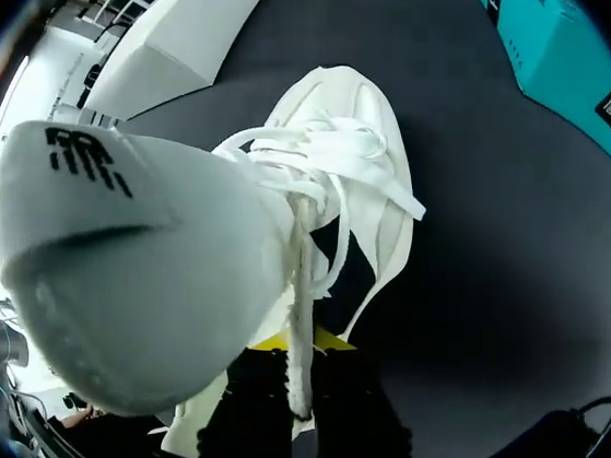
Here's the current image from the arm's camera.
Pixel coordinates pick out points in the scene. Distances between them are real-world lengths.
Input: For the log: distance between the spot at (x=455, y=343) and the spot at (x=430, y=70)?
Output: 26.8 cm or so.
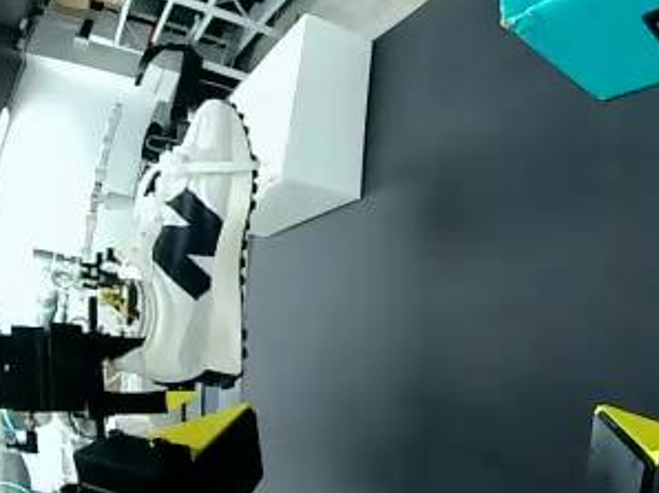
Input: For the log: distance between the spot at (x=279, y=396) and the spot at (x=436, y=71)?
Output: 65.9 cm or so.
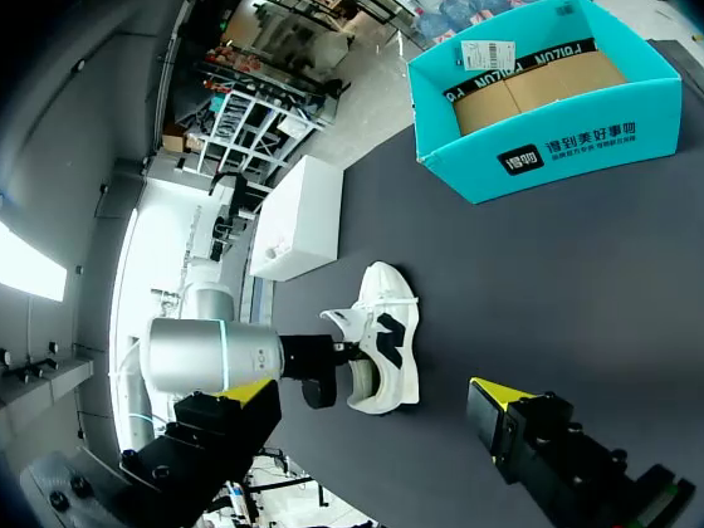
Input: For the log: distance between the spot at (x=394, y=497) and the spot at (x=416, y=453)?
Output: 14.3 cm or so.
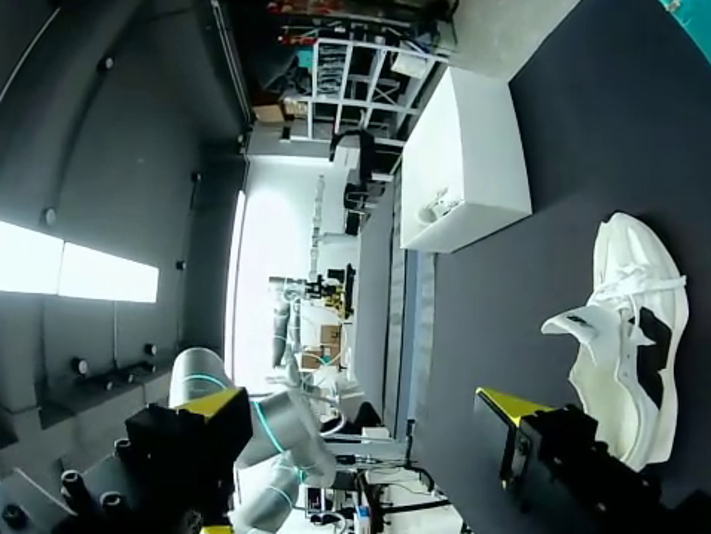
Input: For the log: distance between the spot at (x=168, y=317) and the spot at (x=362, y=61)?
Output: 461.4 cm or so.
